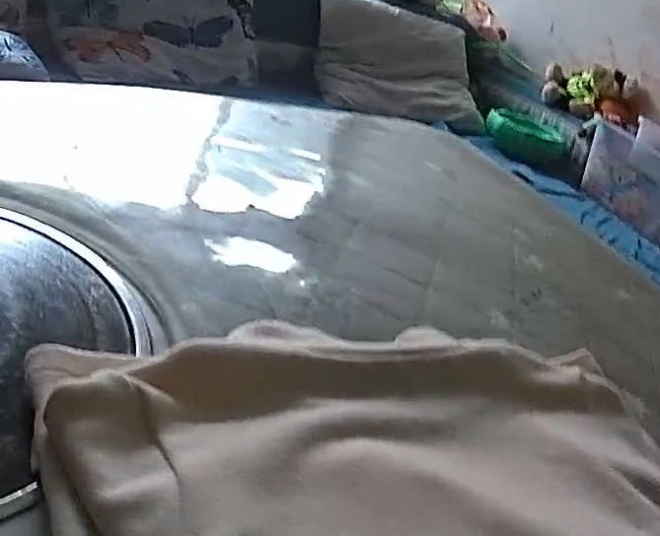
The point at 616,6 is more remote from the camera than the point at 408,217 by 1.77 metres.
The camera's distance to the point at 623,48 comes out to 2.28 metres.
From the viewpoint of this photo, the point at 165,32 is 1.89 metres away.
